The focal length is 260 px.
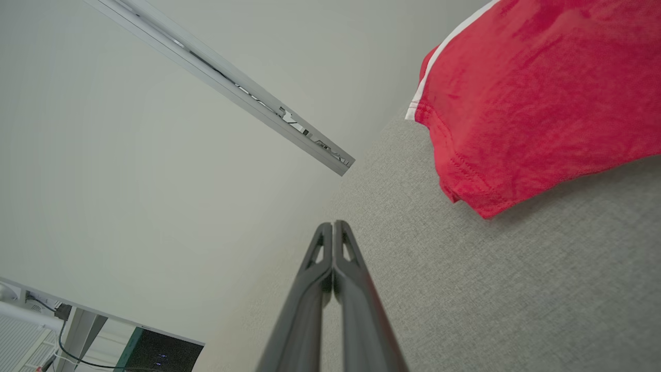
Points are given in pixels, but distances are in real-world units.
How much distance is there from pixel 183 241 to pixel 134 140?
35.2cm

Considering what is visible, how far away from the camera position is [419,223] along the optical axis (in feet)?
0.727

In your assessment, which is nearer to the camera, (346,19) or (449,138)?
(449,138)

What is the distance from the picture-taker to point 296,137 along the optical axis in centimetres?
73.3

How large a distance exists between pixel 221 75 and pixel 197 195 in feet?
1.191

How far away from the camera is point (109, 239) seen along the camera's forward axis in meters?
0.852

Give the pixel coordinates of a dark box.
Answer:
(158, 354)

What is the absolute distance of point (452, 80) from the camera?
20.0 cm

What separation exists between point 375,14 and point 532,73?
0.600m

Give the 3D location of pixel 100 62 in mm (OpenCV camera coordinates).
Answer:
(-581, -363, 615)

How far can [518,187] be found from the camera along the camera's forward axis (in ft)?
0.490

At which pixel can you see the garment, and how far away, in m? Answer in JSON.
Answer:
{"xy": [532, 98], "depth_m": 0.143}

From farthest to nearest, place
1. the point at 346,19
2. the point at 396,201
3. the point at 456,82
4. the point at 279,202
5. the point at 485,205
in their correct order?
the point at 279,202 → the point at 346,19 → the point at 396,201 → the point at 456,82 → the point at 485,205

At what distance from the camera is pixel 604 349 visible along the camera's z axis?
0.095 meters

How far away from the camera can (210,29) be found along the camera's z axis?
61.0 centimetres

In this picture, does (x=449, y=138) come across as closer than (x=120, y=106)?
Yes

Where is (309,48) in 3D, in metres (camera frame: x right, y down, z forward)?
(-0.055, -0.395, 0.636)

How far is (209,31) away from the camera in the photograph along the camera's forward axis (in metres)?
0.612

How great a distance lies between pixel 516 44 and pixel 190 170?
80.8cm
